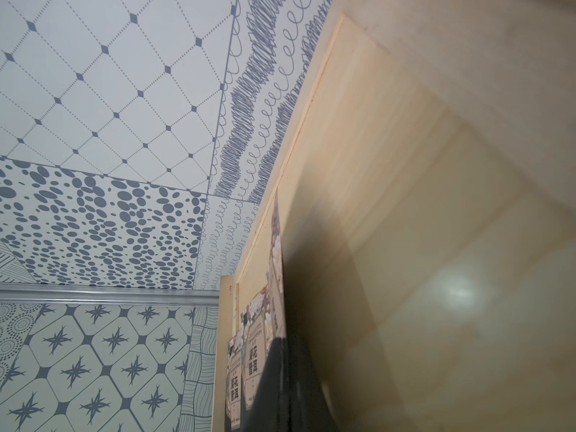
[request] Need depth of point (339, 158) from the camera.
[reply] 0.103m
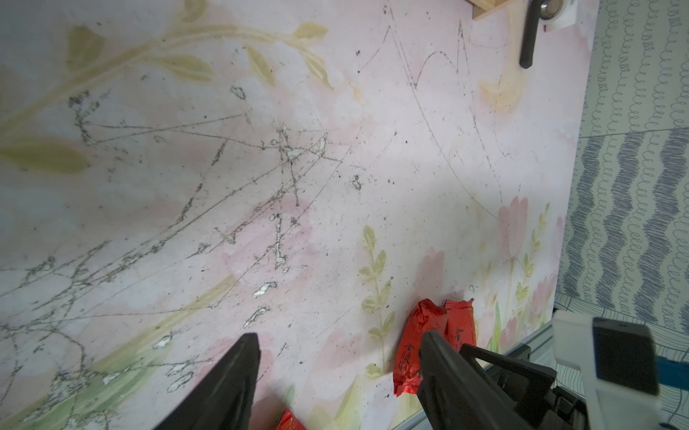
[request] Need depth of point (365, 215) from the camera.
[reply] 0.224m
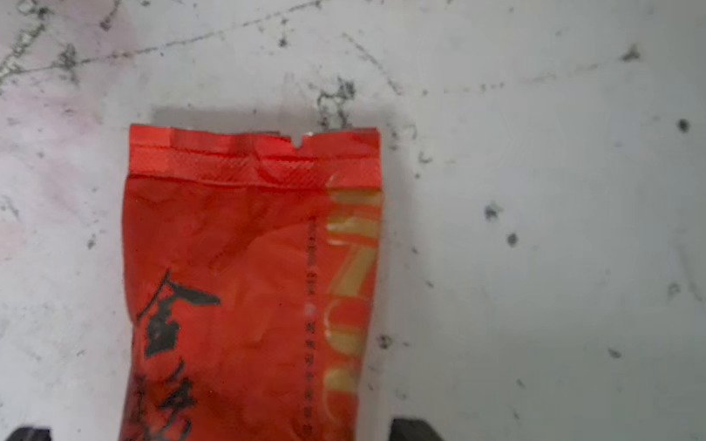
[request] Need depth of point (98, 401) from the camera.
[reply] 0.131m
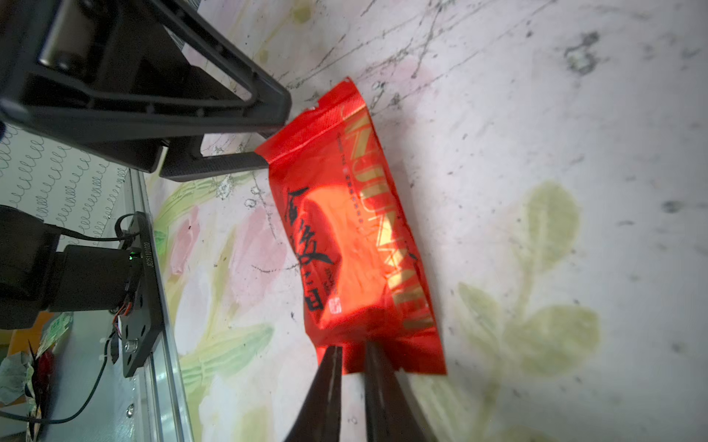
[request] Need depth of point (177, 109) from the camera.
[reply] 0.093m
